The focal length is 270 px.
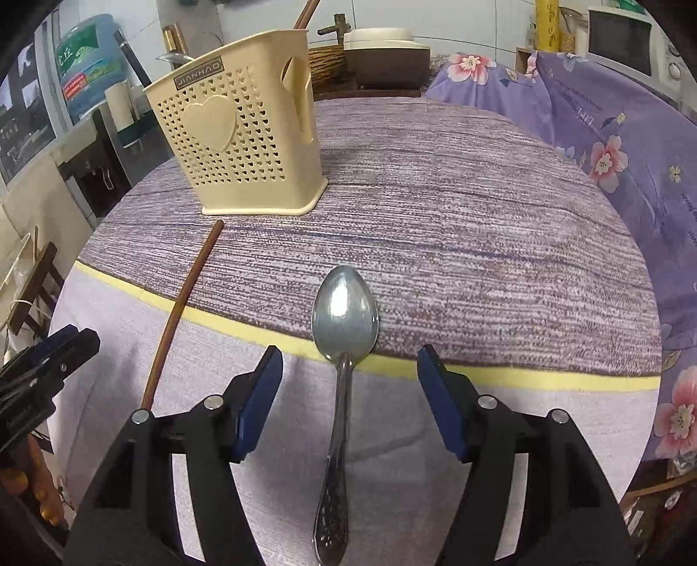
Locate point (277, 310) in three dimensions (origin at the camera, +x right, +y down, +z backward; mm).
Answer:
(-46, 19, -165)

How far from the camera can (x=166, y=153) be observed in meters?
0.811

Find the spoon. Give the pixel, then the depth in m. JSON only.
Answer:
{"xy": [344, 322], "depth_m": 0.135}

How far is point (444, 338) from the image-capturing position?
13.9cm

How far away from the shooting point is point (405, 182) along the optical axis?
24.1 cm

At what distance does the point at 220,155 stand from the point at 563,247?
11.58 inches

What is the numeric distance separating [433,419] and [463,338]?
4.8 centimetres

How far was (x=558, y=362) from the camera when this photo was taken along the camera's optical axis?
4.45 inches

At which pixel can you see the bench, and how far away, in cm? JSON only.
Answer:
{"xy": [479, 218], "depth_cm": 19.9}

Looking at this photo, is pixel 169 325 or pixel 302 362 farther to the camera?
pixel 169 325

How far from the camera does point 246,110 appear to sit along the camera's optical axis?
0.152 meters

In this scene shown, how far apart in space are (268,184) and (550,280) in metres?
0.230

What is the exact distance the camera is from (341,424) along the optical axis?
0.380 feet

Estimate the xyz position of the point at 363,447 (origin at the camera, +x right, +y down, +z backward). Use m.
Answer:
(0.007, 0.078, -0.108)

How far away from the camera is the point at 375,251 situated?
0.614 ft

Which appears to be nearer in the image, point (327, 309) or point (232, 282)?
point (327, 309)

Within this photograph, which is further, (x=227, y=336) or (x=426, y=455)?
(x=227, y=336)

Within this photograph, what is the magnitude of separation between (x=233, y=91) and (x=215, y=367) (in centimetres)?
18.5

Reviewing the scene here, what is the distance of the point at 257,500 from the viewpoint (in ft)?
0.301
